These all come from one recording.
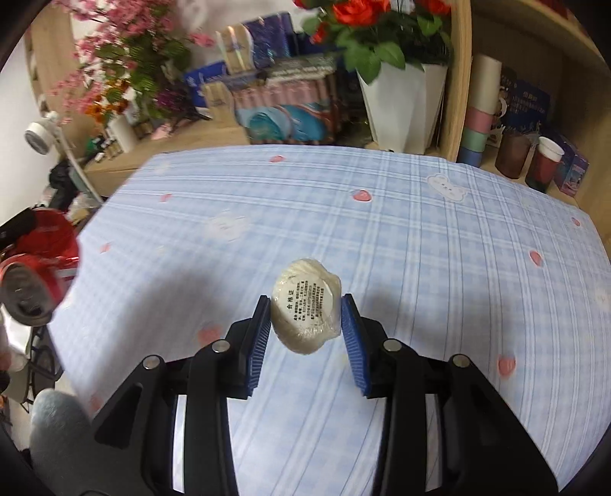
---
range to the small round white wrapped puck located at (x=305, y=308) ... 115 mm
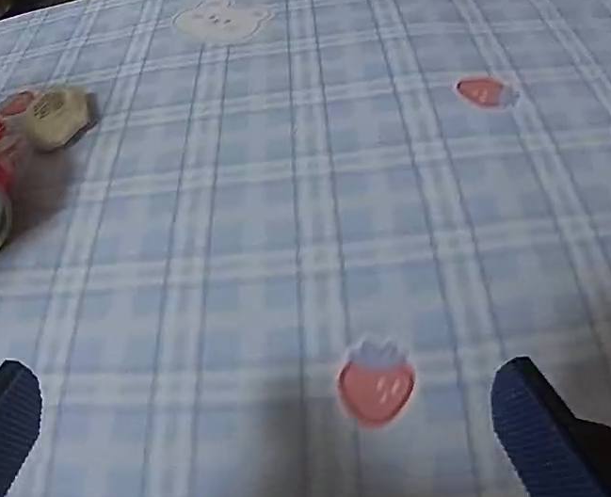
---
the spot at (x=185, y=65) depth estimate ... 314 mm
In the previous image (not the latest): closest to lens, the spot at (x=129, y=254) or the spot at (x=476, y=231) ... the spot at (x=476, y=231)
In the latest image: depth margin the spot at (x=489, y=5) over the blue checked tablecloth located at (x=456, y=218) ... 98 mm
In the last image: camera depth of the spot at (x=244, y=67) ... 305 mm
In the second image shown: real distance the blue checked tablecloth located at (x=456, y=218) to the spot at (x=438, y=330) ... 51 mm
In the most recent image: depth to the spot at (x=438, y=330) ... 193 mm
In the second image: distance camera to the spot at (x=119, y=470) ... 173 mm
